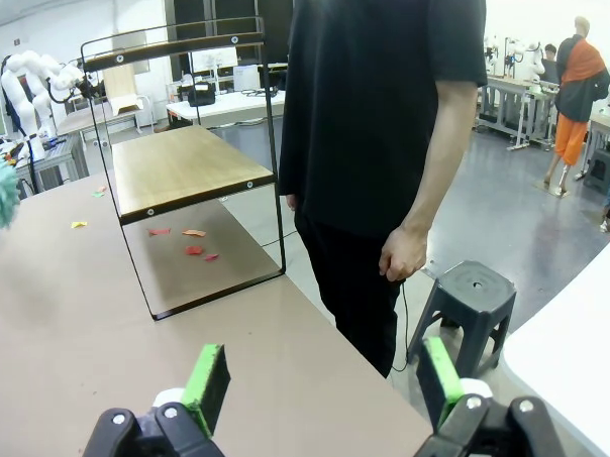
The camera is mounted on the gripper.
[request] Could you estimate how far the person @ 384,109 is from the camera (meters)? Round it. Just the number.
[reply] 0.53
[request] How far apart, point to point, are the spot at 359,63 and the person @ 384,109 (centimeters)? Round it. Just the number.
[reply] 8
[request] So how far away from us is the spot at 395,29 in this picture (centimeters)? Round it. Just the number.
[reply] 47
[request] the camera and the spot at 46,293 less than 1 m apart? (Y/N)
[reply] Y
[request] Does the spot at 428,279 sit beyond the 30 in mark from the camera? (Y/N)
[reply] Y
